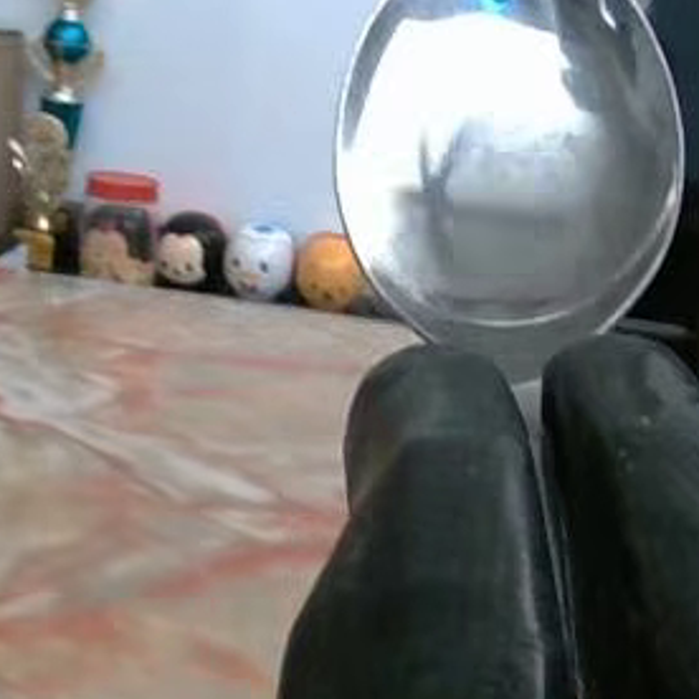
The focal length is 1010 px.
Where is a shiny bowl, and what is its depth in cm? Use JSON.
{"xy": [507, 138], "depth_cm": 11.8}
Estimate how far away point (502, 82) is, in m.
0.119
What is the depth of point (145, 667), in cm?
36.9
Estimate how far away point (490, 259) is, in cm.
11.6
